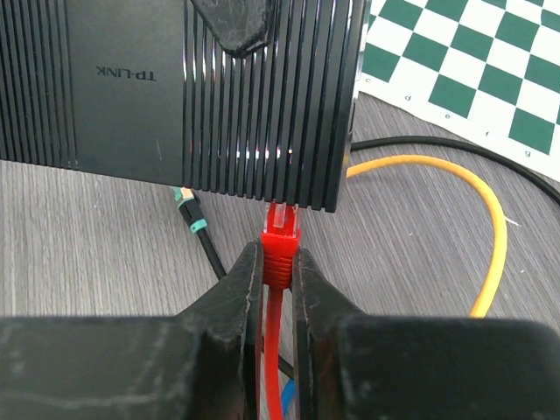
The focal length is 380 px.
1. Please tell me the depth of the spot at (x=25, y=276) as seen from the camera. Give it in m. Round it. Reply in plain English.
Looks like 0.24 m.
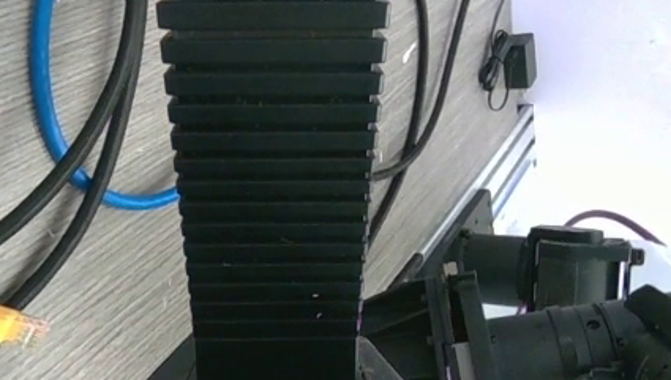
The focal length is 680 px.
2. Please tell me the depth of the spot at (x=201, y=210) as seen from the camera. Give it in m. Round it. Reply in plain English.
Looks like 0.09 m.
